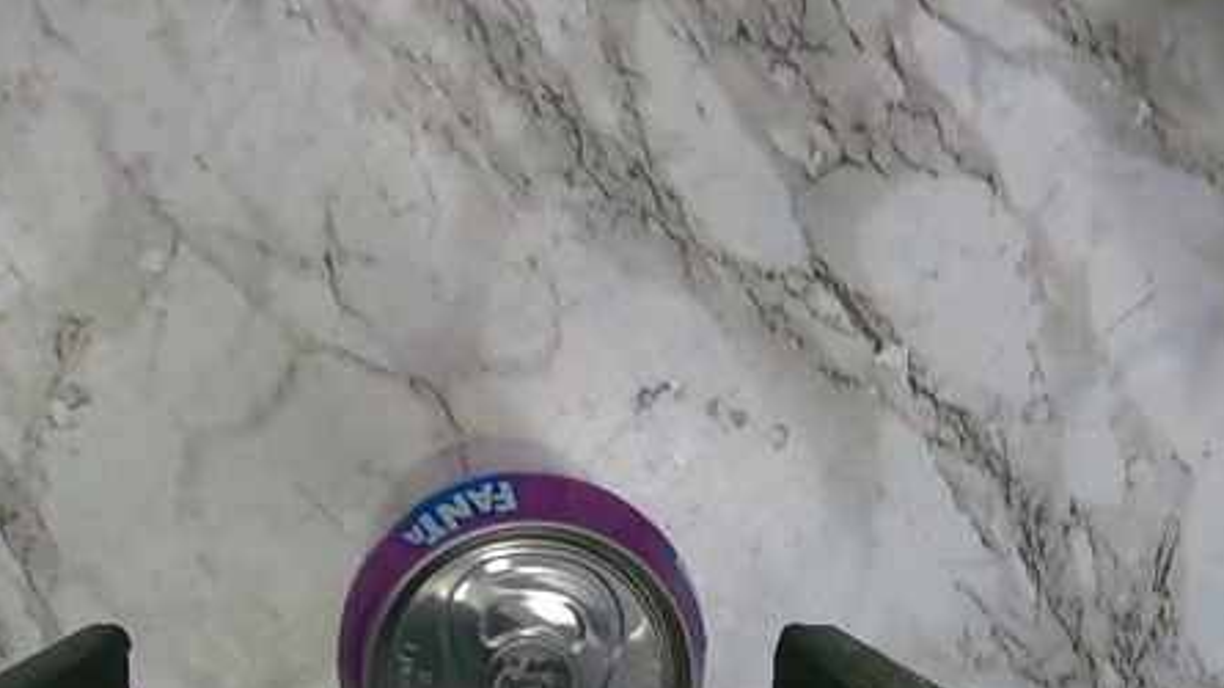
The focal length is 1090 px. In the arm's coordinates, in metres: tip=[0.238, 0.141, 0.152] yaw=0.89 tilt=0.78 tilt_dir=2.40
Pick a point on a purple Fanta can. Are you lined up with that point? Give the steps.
Purple Fanta can: pixel (518, 628)
Where the gripper would land if lowered straight down: (448, 607)
Gap right in the picture: about 0.012 m
Gap up in the picture: about -0.003 m
Picture right, in the arm's axes = (cos(yaw), sin(yaw)) = (cos(0.89), sin(0.89)) = (0.629, 0.777)
Picture up, in the arm's axes = (-sin(yaw), cos(yaw)) = (-0.777, 0.629)
Move = gap right * picture right + gap up * picture up = 0.012 * (0.629, 0.777) + (-0.003) * (-0.777, 0.629) = (0.010, 0.007) m
Goal = tip + move = (0.238, 0.141) + (0.010, 0.007) = (0.248, 0.148) m
Distance to move = sqrt(0.010^2 + 0.007^2) = 0.012 m
Lined up (within 0.02 m)? 0.012 < 0.02, so yes
